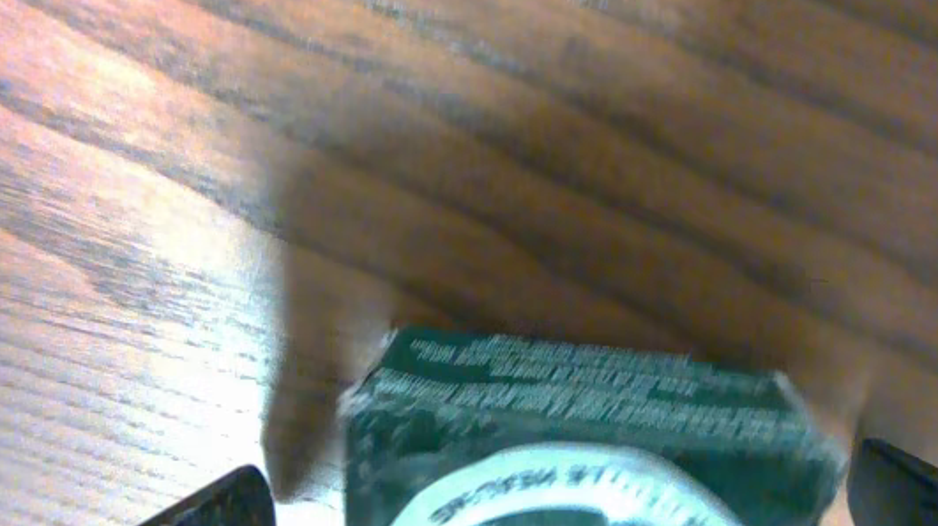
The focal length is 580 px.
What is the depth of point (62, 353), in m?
0.094
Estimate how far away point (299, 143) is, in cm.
8.3
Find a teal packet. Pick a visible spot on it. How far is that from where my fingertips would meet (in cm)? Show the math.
Where the fingertips would meet: at (544, 506), depth ≈ 9.5 cm
Teal packet: at (583, 477), depth ≈ 7.0 cm
Forward = object depth - fingertip depth = 7.0 - 9.5 = -2.5 cm
Right of the fingertips ≈ 0.5 cm
Down from the fingertips ≈ -1.3 cm
Distance = √(forward² + right² + down²) = √((-2.5)² + 0.5² + (-1.3)²) = 2.9 cm
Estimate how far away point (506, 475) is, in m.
0.070
